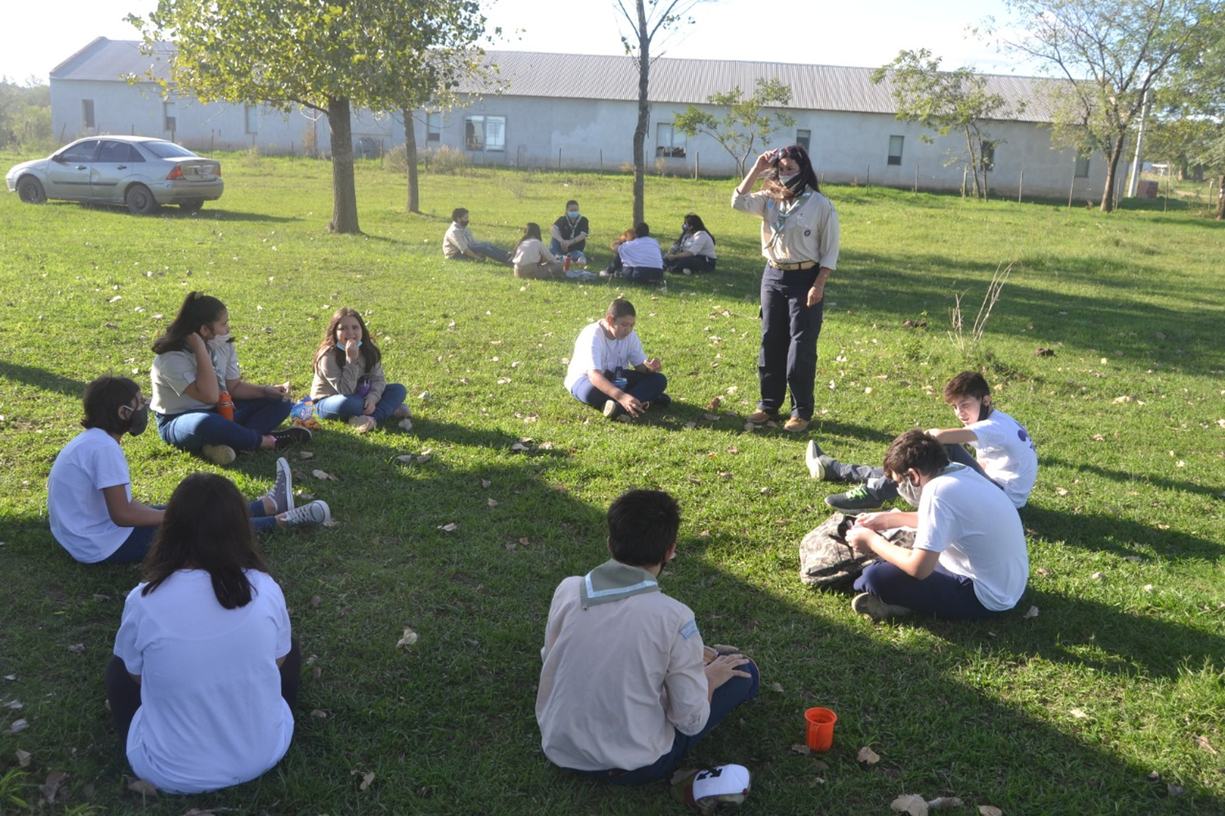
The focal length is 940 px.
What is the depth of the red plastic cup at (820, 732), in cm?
394.3
